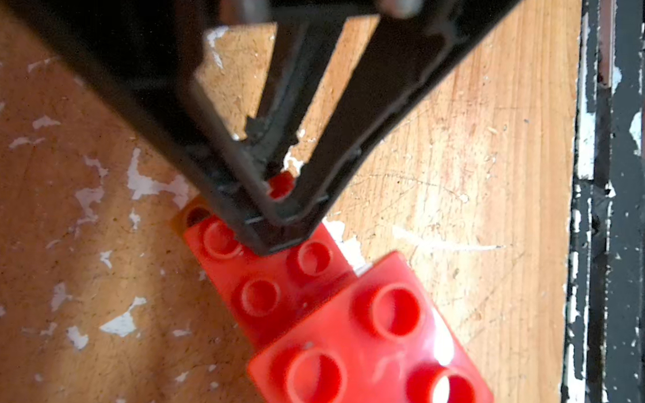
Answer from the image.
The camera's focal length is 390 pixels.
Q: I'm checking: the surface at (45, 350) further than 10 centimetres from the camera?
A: yes
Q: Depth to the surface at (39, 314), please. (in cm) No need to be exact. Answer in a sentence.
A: In this image, the depth of the surface at (39, 314) is roughly 17 centimetres.
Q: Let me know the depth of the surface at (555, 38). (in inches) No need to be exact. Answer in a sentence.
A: From where the picture was taken, the surface at (555, 38) is about 9 inches away.
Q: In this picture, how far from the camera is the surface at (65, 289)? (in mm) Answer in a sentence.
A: Measured from the camera, the surface at (65, 289) is 176 millimetres away.
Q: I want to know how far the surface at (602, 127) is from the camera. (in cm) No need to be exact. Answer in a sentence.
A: The camera is separated from the surface at (602, 127) by 21 centimetres.
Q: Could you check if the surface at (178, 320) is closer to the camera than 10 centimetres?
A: no
